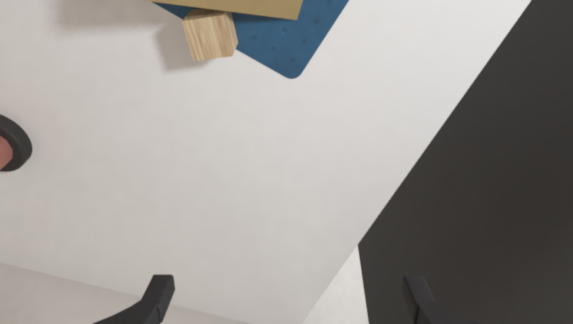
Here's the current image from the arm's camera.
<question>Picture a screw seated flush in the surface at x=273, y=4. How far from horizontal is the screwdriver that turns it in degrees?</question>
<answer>59°.</answer>
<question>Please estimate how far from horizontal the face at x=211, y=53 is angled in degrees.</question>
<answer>0°.</answer>
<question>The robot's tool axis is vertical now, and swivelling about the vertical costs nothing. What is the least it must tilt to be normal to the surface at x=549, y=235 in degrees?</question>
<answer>90°.</answer>
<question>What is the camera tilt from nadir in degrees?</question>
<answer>36°.</answer>
